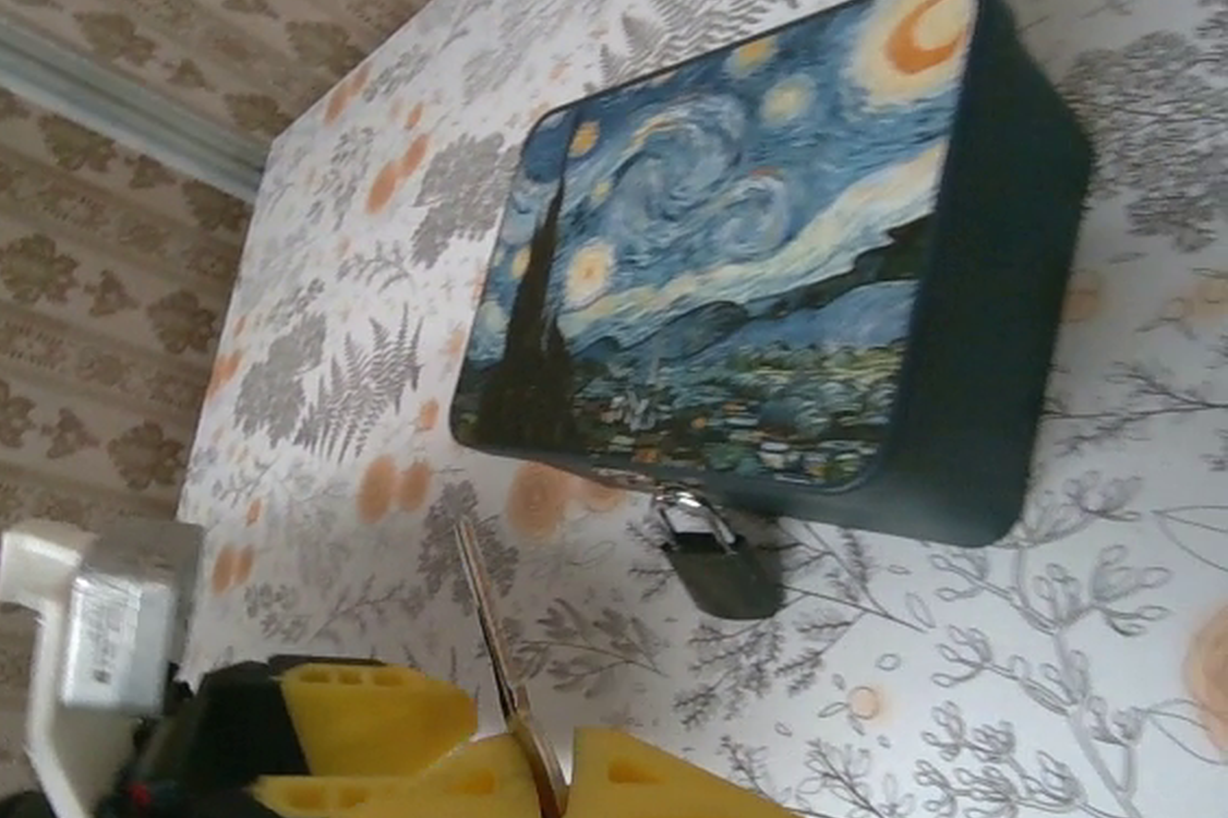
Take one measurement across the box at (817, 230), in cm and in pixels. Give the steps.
Real size ~ 18.3 cm
Opposite edges: (517, 169), (1064, 281)
Apparent size = sqrt((1064 - 517)**2 + (281 - 169)**2) = 558 px
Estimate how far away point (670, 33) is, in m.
0.396
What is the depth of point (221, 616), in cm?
61.9
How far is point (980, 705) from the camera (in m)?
0.218
